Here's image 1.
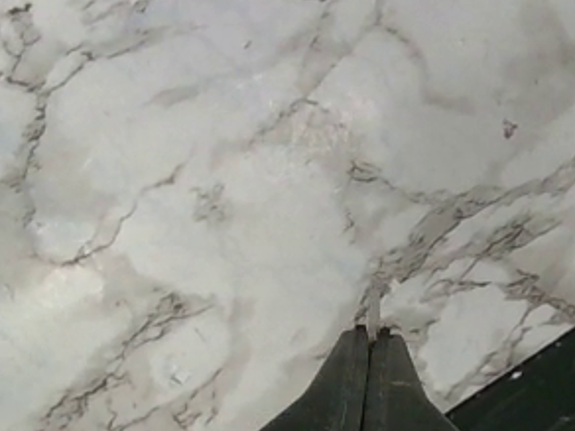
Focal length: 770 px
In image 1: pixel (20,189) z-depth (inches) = 11.0
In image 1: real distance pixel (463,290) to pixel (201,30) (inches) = 6.2
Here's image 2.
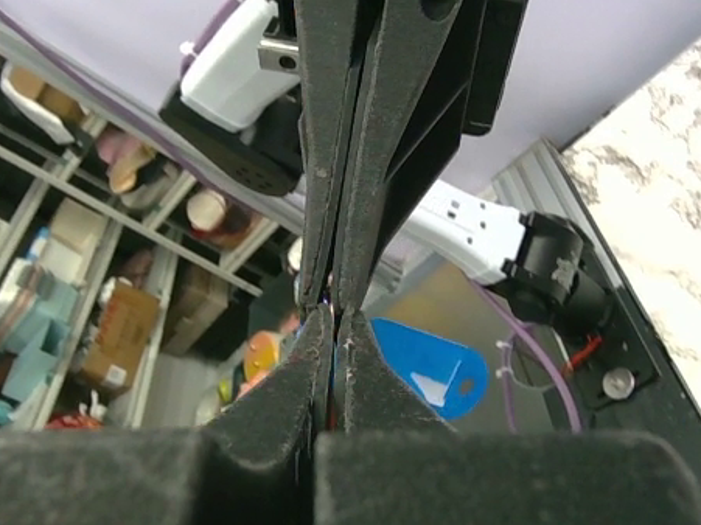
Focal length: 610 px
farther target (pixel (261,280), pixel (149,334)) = pixel (261,280)
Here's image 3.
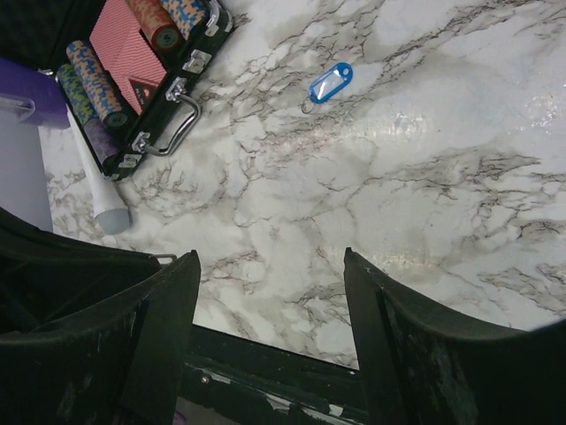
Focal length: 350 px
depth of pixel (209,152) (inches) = 17.2
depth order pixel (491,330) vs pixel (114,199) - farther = pixel (114,199)
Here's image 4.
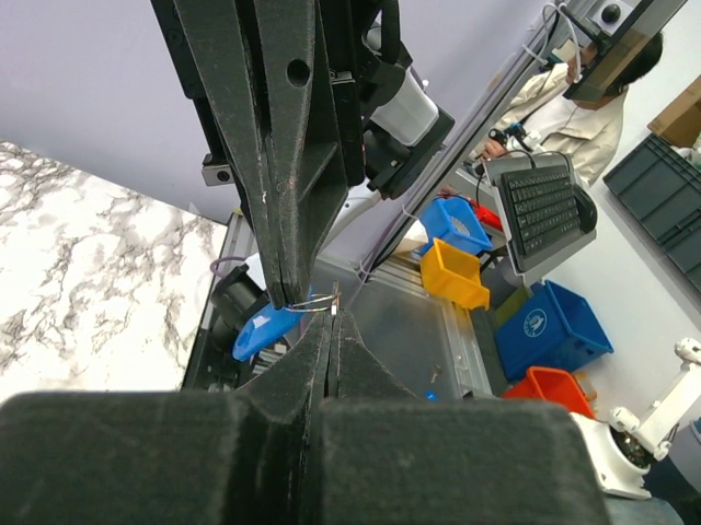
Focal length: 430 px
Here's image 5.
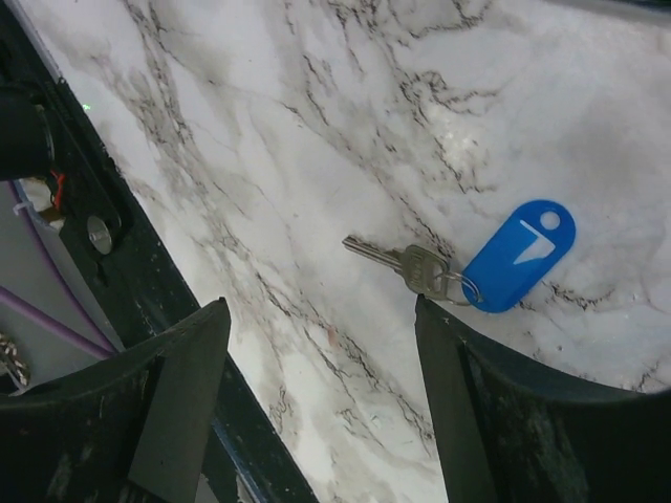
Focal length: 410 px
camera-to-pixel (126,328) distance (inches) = 13.3
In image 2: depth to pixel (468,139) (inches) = 32.3
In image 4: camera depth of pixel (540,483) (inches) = 1.2
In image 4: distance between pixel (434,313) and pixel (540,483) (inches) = 38.1
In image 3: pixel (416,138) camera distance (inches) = 11.8
